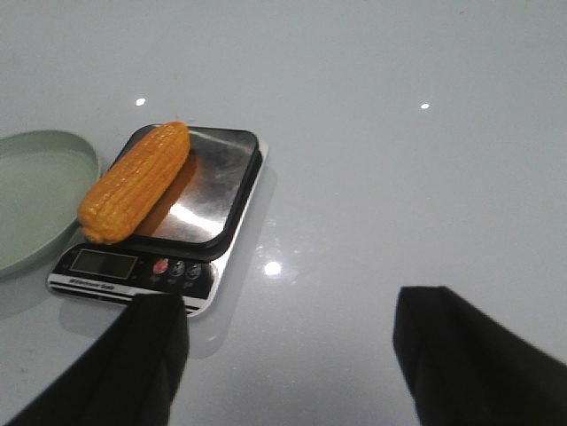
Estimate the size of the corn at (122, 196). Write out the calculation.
Actual size ≈ 13.2 cm
Edge pixels: (89, 239), (180, 122)
Size in the image = √((180 - 89)² + (239 - 122)²) = 148 px
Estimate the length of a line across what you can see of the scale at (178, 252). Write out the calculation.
Actual size ≈ 19.4 cm
Edge pixels: (113, 302), (266, 150)
Size in the image = √((266 - 113)² + (302 - 150)²) = 216 px
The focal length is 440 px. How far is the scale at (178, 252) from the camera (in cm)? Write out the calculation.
Depth = focal length × actual size / size in the image = 440 × 19.4 / 216 = 39.5 cm
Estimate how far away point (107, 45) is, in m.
0.671
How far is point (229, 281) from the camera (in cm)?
36.3
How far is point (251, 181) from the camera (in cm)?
40.1
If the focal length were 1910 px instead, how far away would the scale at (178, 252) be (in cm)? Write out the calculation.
Depth = focal length × actual size / size in the image = 1910 × 19.4 / 216 = 171.5 cm
